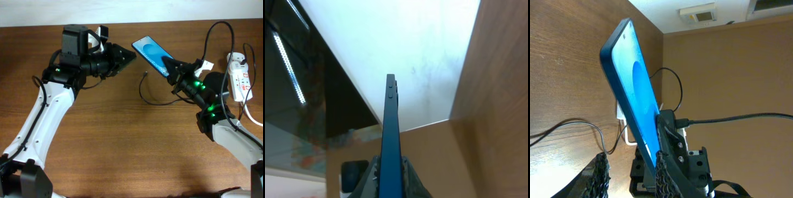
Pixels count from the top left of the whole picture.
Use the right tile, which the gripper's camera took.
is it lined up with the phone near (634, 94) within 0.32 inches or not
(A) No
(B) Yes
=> A
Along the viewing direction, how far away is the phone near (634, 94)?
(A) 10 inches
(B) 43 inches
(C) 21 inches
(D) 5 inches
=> D
